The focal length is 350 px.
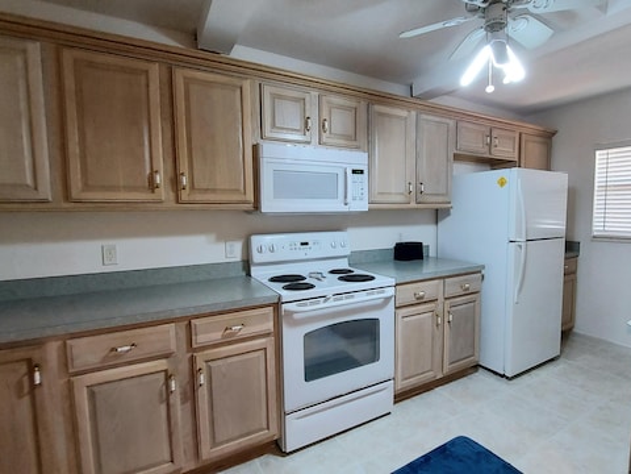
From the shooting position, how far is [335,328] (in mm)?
2063

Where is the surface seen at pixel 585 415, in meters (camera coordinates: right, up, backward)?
(1.80, -1.18, -2.15)

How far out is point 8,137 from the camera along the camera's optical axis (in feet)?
5.38

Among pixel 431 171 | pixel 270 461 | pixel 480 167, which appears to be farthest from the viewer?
pixel 480 167

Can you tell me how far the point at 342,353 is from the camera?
212 cm

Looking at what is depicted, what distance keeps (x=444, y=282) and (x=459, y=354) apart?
2.03 feet

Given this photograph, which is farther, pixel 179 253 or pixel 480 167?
pixel 480 167

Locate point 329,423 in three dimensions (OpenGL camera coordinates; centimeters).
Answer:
(9, -111, -207)

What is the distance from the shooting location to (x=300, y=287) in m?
2.02

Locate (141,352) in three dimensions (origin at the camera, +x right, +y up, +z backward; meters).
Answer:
(-0.77, -0.51, -1.63)

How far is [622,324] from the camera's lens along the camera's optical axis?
311 cm

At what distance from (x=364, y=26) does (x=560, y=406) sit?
9.19ft

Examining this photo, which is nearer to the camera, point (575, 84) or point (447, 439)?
point (447, 439)

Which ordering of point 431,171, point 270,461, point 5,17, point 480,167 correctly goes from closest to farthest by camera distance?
point 5,17 → point 270,461 → point 431,171 → point 480,167

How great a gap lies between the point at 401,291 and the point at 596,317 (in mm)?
2546

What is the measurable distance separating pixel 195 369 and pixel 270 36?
1968mm

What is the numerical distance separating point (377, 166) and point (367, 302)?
1.03 m

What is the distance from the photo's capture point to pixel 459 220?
115 inches

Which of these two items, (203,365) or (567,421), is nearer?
(203,365)

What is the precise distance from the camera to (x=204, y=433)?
1.79 meters

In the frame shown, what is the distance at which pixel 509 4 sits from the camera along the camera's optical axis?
4.73 feet

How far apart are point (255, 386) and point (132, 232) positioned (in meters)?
1.13

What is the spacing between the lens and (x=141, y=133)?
1.85 m
